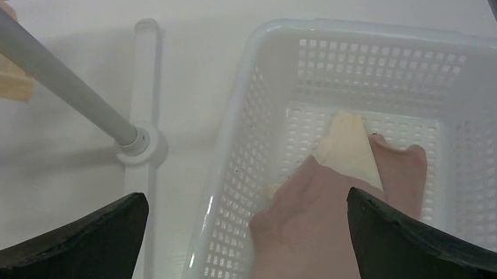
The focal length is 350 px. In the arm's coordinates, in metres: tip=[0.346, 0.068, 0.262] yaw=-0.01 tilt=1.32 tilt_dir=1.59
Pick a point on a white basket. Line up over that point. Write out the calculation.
White basket: at (456, 94)
Spot straight below the gripper: (277, 265)
Offset right in the picture ≈ 0.194 m
Offset up in the picture ≈ 0.164 m
Picture right, in the arm's axes = (cos(yaw), sin(yaw)) = (cos(-0.01), sin(-0.01)) = (1.000, -0.010)
Picture up, in the arm's axes = (-sin(yaw), cos(yaw)) = (0.010, 1.000)
Move = offset right × picture right + offset up × picture up = 0.194 × (1.000, -0.010) + 0.164 × (0.010, 1.000) = (0.196, 0.162) m
Goal = tip + move = (0.346, 0.068) + (0.196, 0.162) = (0.542, 0.230) m
Length of the move = √(0.196² + 0.162²) = 0.254 m
Lined up already (within 0.02 m)? 0.254 ≥ 0.02, so no
